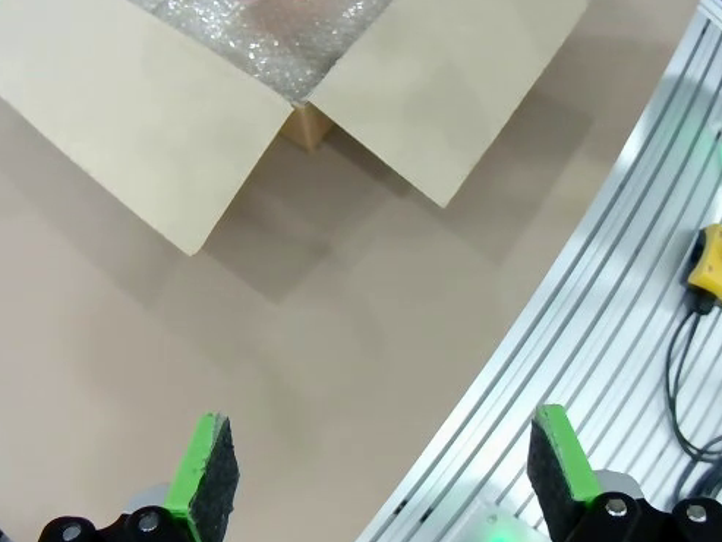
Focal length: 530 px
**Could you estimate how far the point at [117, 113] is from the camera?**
36.2 centimetres

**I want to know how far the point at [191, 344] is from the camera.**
43.2 centimetres

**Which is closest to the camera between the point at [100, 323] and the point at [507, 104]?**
the point at [507, 104]

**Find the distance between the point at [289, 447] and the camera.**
42.2 centimetres

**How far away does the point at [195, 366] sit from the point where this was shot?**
42.9 centimetres

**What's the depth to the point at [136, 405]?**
42.5 centimetres

